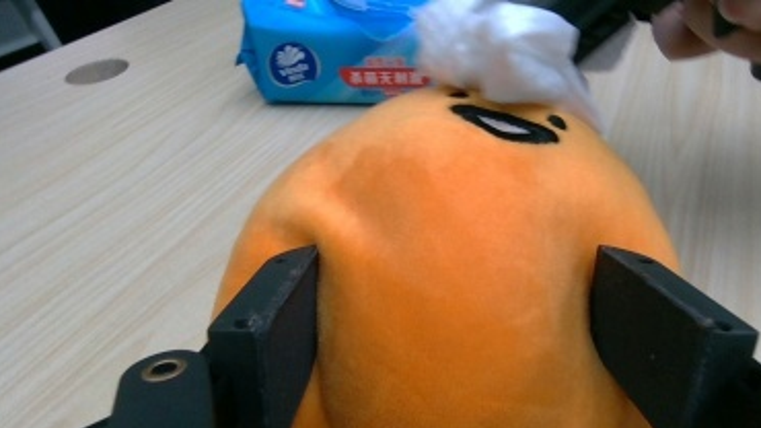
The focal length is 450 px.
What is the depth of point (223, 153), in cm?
27.8
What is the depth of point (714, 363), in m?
0.07
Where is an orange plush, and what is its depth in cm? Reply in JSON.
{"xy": [457, 200], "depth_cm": 8.4}
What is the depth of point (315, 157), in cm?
9.9
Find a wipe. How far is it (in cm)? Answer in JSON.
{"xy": [498, 46], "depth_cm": 10.6}
